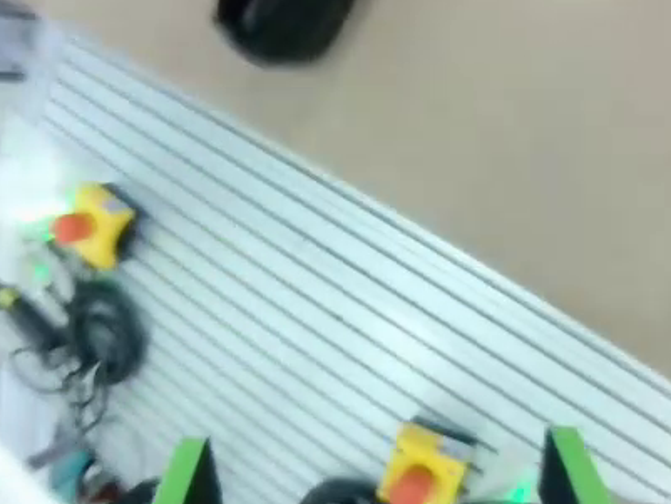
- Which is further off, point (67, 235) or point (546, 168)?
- Point (67, 235), it's more distant.
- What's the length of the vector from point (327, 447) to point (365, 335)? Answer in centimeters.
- approx 15.2 cm
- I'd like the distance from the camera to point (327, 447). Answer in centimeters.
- Somewhere near 68.1 cm.
